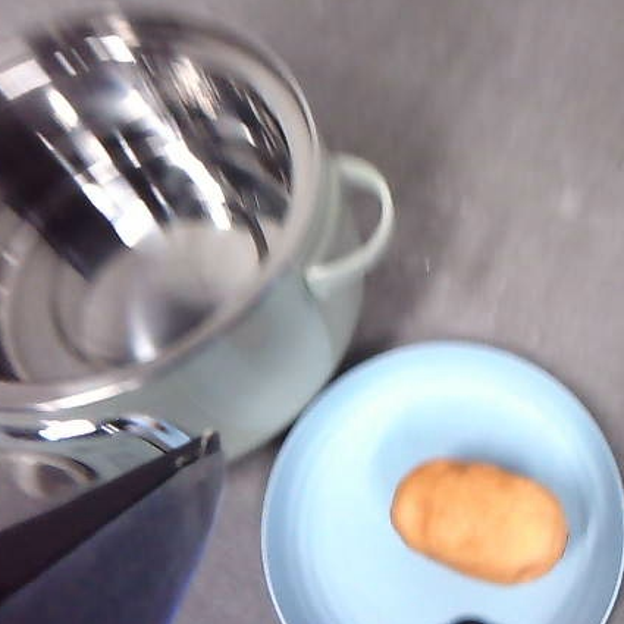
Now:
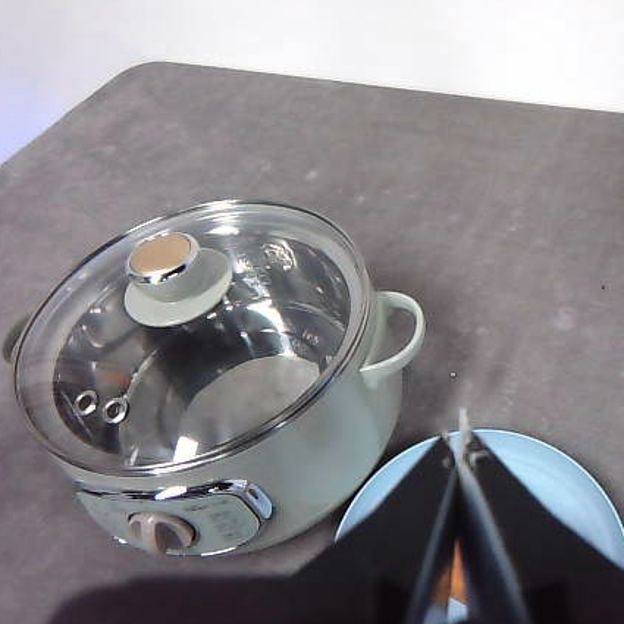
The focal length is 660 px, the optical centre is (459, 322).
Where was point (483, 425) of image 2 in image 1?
[460, 334]
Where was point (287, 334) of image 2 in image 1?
[215, 196]
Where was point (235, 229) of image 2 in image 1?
[131, 53]
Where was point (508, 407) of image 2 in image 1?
[492, 313]
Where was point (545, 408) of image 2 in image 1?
[537, 316]
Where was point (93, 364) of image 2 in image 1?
out of view
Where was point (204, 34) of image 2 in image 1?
out of view
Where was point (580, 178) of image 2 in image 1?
[606, 2]
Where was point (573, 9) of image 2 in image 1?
out of view
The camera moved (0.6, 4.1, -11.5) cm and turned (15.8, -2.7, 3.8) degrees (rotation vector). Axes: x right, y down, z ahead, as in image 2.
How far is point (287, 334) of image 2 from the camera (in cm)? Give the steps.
Same point in image 1: (215, 196)
Lens distortion: small
Corrected for the turn = (215, 196) rotated by (-15.8, 2.7, -3.8) degrees = (251, 395)
Disparity in y = 395 − 334 = 61 px
Pixels from centre = 395 − 322 = 73 px
Depth = (focal length × move down − pixels from centre × move ahead) / disparity = (660 × 4.1 − 73 × (-11.5)) / 61 = (2706 − (-839.5)) / 61 = 3545.5 / 61 = 58.1 cm
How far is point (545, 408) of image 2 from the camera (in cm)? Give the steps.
Same point in image 1: (537, 316)
Lens distortion: small
Corrected for the turn = (537, 316) rotated by (-15.8, 2.7, -3.8) degrees = (578, 496)
Disparity in y = 496 − 408 = 88 px
Pixels from centre = 496 − 322 = 174 px
Depth = (focal length × move down − pixels from centre × move ahead) / disparity = (660 × 4.1 − 174 × (-11.5)) / 88 = (2706 − (-2001)) / 88 = 4707 / 88 = 53.5 cm
